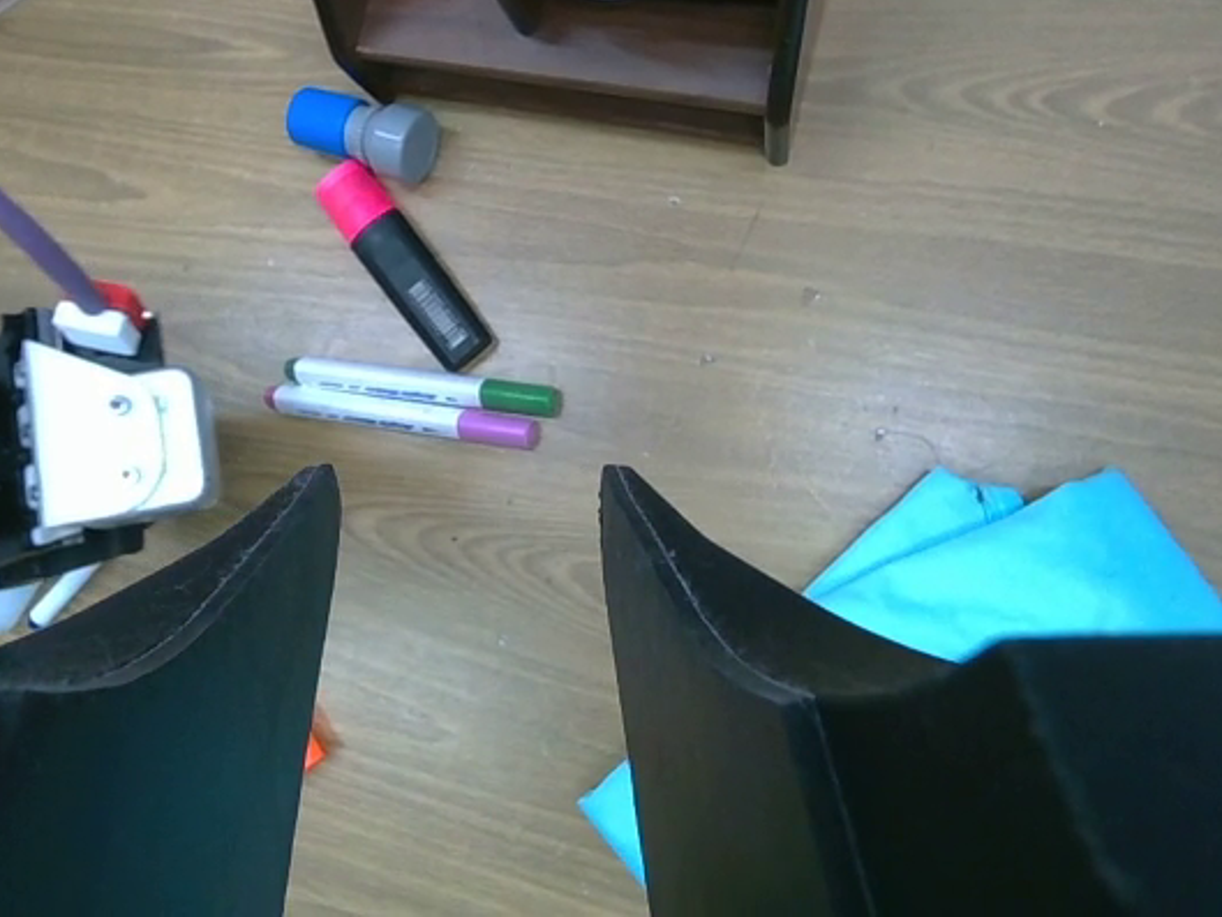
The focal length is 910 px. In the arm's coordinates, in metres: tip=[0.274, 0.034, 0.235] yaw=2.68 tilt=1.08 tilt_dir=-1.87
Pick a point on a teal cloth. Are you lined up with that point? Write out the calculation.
Teal cloth: at (966, 569)
Spot straight below the gripper: (647, 513)
Error right in the image ≈ 0.111 m
Error up in the image ≈ -0.021 m
Image right, in the arm's axes = (cos(yaw), sin(yaw)) = (cos(2.68), sin(2.68)) = (-0.895, 0.445)
Image up, in the arm's axes = (-sin(yaw), cos(yaw)) = (-0.445, -0.895)
Move = error right × image right + error up × image up = 0.111 × (-0.895, 0.445) + (-0.021) × (-0.445, -0.895) = (-0.090, 0.068) m
New position = tip + move = (0.274, 0.034) + (-0.090, 0.068) = (0.184, 0.102) m
Distance to move = √((-0.090)² + 0.068²) = 0.113 m
Lined up (within 0.02 m)? 0.113 ≥ 0.02, so no
